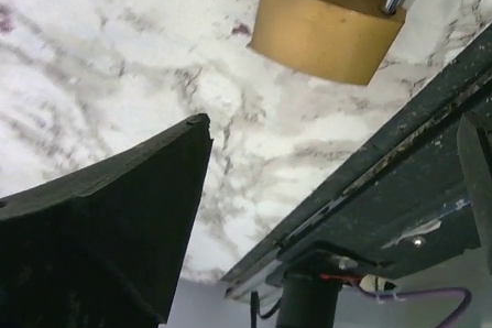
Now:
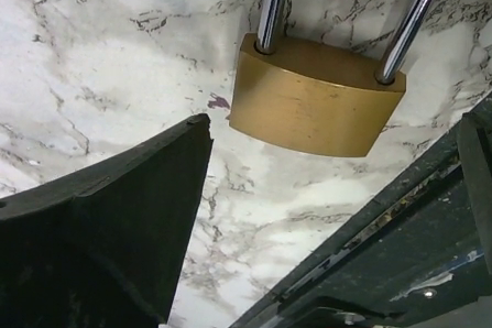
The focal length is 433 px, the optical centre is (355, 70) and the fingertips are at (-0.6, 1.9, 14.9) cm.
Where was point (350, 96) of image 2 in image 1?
[356, 21]
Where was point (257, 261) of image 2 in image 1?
[262, 197]
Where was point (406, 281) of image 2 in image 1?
[398, 228]
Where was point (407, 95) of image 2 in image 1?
[406, 30]
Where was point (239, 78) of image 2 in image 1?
[261, 5]
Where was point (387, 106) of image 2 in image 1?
[388, 35]
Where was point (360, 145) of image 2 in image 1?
[362, 72]
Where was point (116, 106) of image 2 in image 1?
[151, 28]
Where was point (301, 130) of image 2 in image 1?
[311, 53]
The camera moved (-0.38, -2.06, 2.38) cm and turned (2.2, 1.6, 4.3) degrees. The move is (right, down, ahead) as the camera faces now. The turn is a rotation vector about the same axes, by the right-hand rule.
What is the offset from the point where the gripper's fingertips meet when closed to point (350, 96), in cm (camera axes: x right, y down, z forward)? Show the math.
In image 1: (356, 21)
Lens distortion: small
Corrected for the turn = (356, 21) rotated by (-2.2, -1.6, -4.3) degrees = (341, 38)
Parallax in y = 38 - 96 = -58 px
Pixels from centre = 38 - 70 = -32 px
Depth = (focal length × move down - pixels from centre × move ahead) / parallax = (433 × (-2.06) - (-32) × 2.38) / (-58) = (-891.98 - (-76.16)) / (-58) = -815.82 / (-58) = 14.1 cm
Right of the camera = (x - centre x) × depth / focal length = (350 - 355) × 14.1 / 433 = -0.2 cm
Down from the camera = (y - centre y) × depth / focal length = (96 - 70) × 14.1 / 433 = 0.8 cm
Offset = (right, down, depth) - fingertips = (-0.2, 0.8, 14.1) - (-0.6, 1.9, 14.9) = (0.4, -1.1, -0.8) cm
Would closing now pinch that exact spot? maybe
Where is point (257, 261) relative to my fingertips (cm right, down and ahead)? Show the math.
In image 1: (262, 197)
Lens distortion: small
Corrected for the turn = (262, 197) rotated by (-2.2, -1.6, -4.3) degrees = (259, 223)
Parallax in y = 223 - 261 = -38 px
Pixels from centre = 223 - 70 = 153 px
Depth = (focal length × move down - pixels from centre × move ahead) / parallax = (433 × (-2.06) - 153 × 2.38) / (-38) = (-891.98 - 364.14) / (-38) = -1256.12 / (-38) = 33.1 cm
Right of the camera ≈ -7.6 cm
Down from the camera ≈ 14.8 cm
Offset = (right, down, depth) - fingertips = (-7.6, 14.8, 33.1) - (-0.6, 1.9, 14.9) = (-7.0, 12.9, 18.2) cm
Would closing now pinch that exact spot? no
